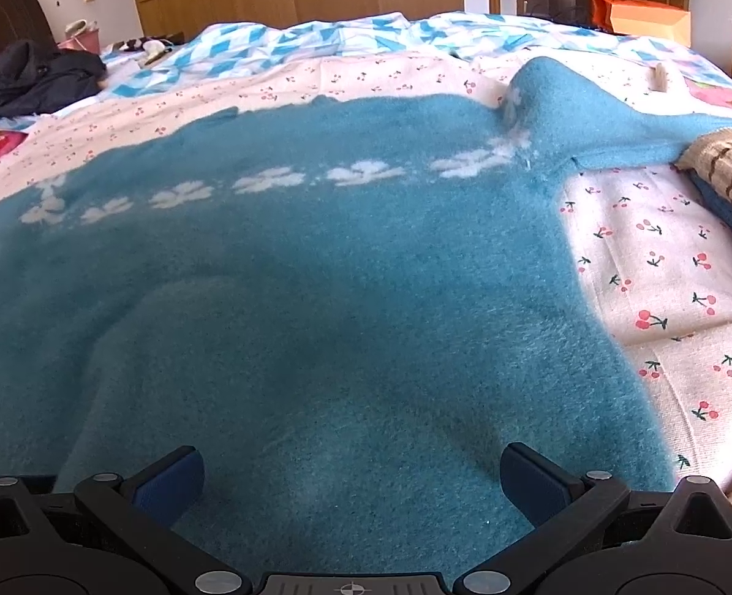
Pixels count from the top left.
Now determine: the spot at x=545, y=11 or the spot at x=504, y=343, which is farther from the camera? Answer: the spot at x=545, y=11
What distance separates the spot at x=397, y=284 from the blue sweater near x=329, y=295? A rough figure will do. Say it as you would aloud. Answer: thirty-four millimetres
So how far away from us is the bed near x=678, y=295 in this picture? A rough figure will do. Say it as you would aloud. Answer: two hundred millimetres
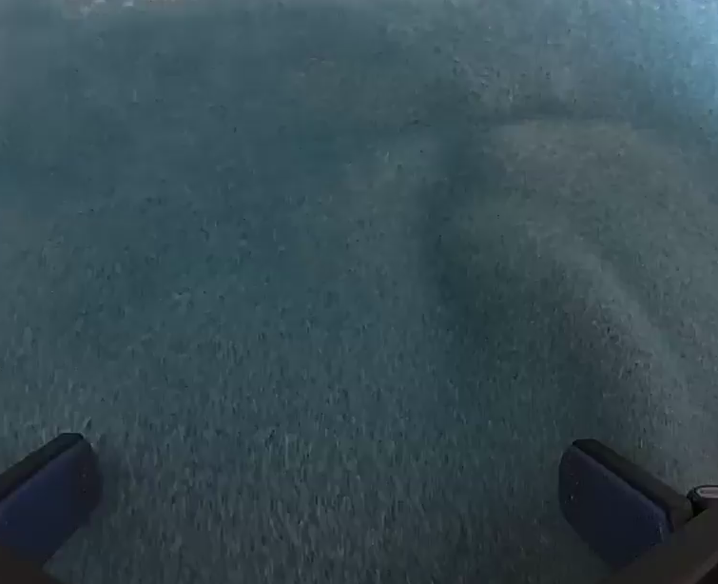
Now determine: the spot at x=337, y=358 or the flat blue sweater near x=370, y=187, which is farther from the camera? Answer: the flat blue sweater near x=370, y=187
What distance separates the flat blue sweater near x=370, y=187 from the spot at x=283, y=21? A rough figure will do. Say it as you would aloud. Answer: ninety millimetres
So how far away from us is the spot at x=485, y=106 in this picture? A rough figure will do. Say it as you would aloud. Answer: two hundred twenty-three millimetres
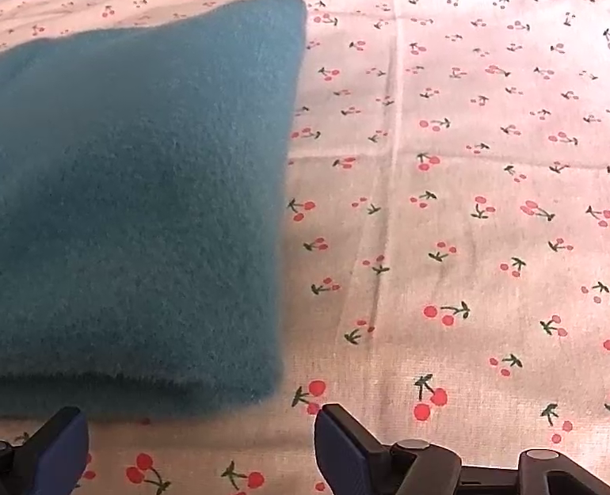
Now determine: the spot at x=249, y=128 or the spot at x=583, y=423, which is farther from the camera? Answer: the spot at x=249, y=128
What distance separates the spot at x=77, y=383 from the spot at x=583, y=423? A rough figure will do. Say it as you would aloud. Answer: one hundred eighty-four millimetres
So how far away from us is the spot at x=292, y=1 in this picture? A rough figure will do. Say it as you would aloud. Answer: three hundred seventy-three millimetres
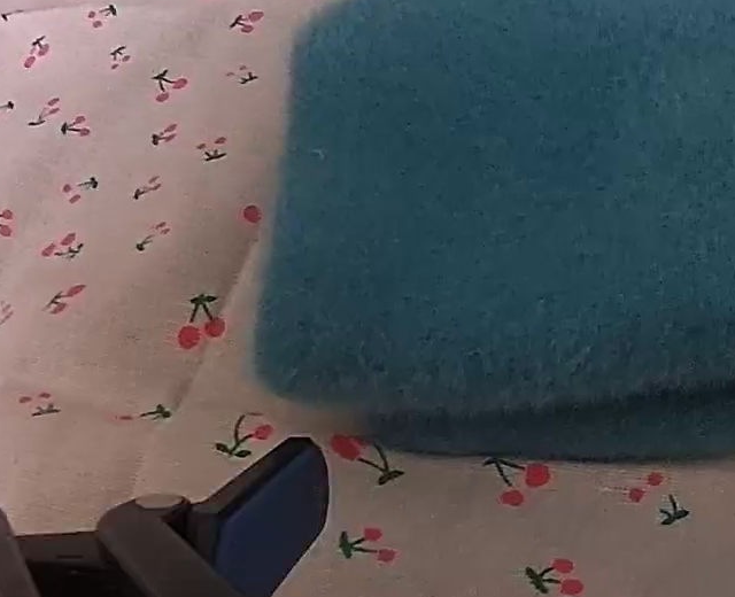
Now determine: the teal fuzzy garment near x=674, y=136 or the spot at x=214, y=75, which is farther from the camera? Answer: the spot at x=214, y=75
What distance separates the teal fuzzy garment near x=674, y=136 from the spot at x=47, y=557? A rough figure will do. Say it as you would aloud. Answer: one hundred forty-six millimetres
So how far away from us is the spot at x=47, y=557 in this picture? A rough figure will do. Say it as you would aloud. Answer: ninety-three millimetres
